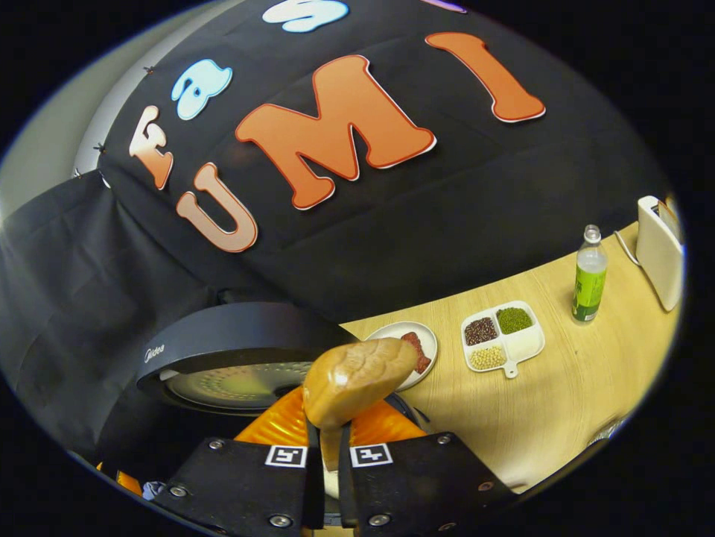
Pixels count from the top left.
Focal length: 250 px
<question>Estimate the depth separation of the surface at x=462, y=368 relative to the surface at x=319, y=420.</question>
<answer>Roughly 0.310 meters</answer>
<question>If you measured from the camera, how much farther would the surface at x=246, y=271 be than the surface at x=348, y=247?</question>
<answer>Roughly 0.143 meters</answer>
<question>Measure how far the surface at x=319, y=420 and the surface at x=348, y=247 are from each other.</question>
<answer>Roughly 0.540 meters</answer>
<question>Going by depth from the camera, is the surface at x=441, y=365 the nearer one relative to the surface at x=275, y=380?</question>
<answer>No</answer>
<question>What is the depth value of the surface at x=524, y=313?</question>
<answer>Roughly 0.394 meters</answer>
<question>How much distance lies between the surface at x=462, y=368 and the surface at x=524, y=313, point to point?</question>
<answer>Roughly 0.181 meters</answer>
